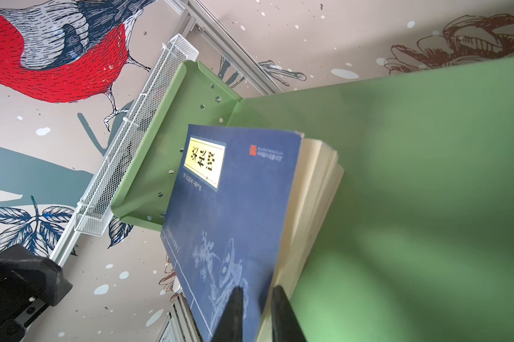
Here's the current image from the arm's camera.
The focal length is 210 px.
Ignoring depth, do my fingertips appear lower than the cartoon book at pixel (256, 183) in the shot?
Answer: Yes.
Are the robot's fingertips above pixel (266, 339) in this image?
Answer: Yes.
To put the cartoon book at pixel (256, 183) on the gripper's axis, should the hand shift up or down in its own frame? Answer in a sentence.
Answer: Go up.
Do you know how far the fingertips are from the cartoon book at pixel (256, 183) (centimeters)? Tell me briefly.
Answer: approx 5 centimetres
